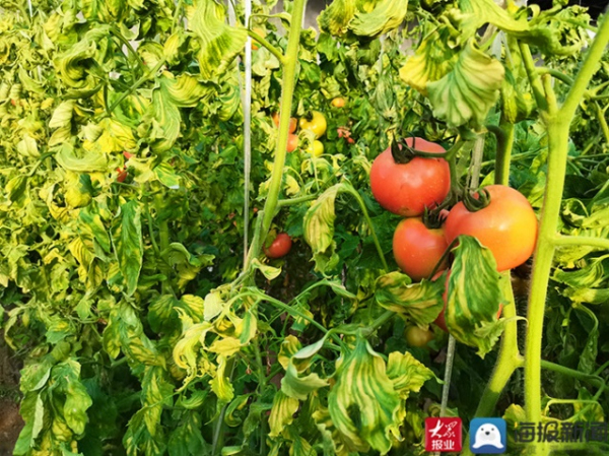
Query: Estimate the distance from the camera to the cluster of tomatoes at pixel 442,232.
A) 37.5 cm B) 70.7 cm C) 19.9 cm
Result: B) 70.7 cm
Query: What is the depth value of the red ripe tomato at pixel 498,225?
A) 63.4 cm B) 20.5 cm C) 36.1 cm
Result: A) 63.4 cm
Query: What is the direct line distance between the red ripe tomato at pixel 498,225 and the green leaf at pixel 474,297?
A) 3.1 cm B) 10.4 cm C) 4.6 cm D) 6.9 cm
Result: D) 6.9 cm
Query: Guess how far the green leaf at pixel 474,297 is from the lens.
A) 59.7 cm B) 33.0 cm
Result: A) 59.7 cm
Query: How far is the tomato stem at pixel 369,224 from me, looking through this camera?
A) 79.6 cm B) 41.5 cm C) 152.8 cm
Result: A) 79.6 cm
Query: Is it the point at 485,75 or the tomato calyx at pixel 410,151 that's farther from the camera?
A) the tomato calyx at pixel 410,151 B) the point at 485,75
Result: A) the tomato calyx at pixel 410,151
